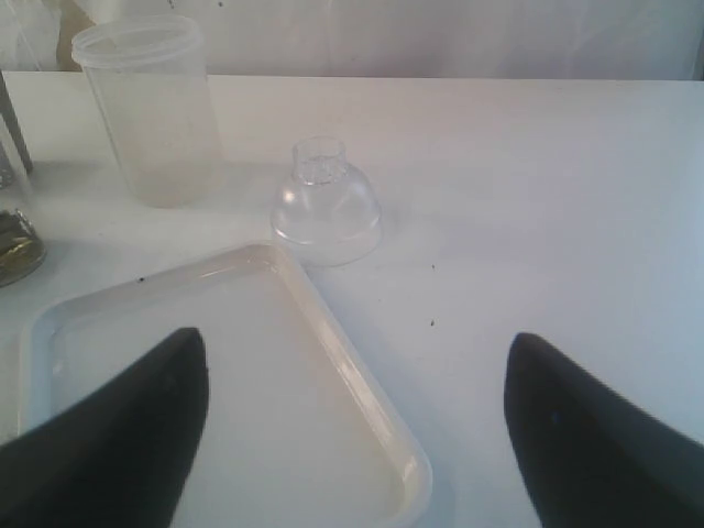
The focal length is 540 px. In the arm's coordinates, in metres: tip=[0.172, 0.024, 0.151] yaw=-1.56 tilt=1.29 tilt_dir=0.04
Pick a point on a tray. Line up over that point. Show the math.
Tray: pixel (352, 378)
Going straight down, the gripper lands: below the image
Gap right in the image ≈ -0.013 m
Gap up in the image ≈ 0.125 m
Image right, in the arm's axes = (cos(yaw), sin(yaw)) = (cos(-1.56), sin(-1.56)) = (0.011, -1.000)
Image up, in the arm's axes = (-sin(yaw), cos(yaw)) = (1.000, 0.011)
Move = gap right * image right + gap up * image up = -0.013 * (0.011, -1.000) + 0.125 * (1.000, 0.011) = (0.125, 0.014) m
Goal = tip + move = (0.172, 0.024) + (0.125, 0.014) = (0.297, 0.038) m
Distance to move = sqrt(0.125^2 + 0.014^2) = 0.126 m
Lined up already (within 0.02 m)? 0.126 >= 0.02, so no
